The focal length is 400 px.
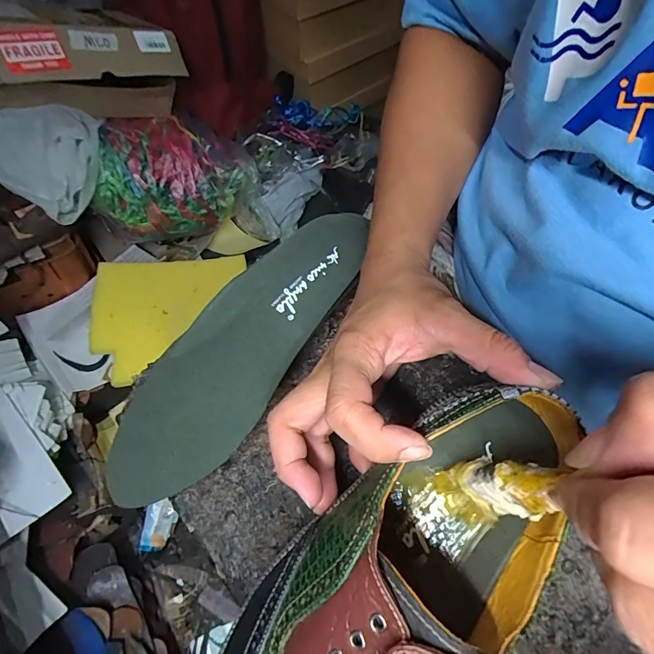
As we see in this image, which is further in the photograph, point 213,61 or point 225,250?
point 225,250

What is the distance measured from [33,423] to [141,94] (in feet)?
1.77

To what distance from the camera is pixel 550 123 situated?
0.628 ft

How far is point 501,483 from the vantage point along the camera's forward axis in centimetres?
17.5

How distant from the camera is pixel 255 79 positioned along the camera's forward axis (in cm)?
82.2

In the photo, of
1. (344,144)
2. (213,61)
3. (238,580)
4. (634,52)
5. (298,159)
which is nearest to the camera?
(634,52)

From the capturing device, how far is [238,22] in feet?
2.51

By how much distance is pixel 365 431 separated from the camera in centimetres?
17.9

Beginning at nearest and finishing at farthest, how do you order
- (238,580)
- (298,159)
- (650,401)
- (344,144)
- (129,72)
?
(650,401) < (238,580) < (129,72) < (298,159) < (344,144)

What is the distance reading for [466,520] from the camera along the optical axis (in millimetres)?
220

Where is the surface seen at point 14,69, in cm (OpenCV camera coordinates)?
(-39.3, -32.4, 50.5)

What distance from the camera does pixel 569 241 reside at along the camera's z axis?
0.21m

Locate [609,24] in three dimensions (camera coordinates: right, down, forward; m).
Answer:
(0.113, -0.121, 0.161)

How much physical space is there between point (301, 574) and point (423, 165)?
0.27 meters

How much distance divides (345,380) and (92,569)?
0.64 meters

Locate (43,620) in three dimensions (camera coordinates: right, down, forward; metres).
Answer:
(-0.352, 0.364, 0.499)

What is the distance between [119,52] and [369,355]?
2.036ft

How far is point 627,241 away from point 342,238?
0.648ft

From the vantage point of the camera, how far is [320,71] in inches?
32.55

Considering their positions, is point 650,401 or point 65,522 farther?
point 65,522

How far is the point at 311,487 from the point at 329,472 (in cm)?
3.4

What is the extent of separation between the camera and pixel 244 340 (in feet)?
1.01

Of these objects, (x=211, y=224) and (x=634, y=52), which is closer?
(x=634, y=52)
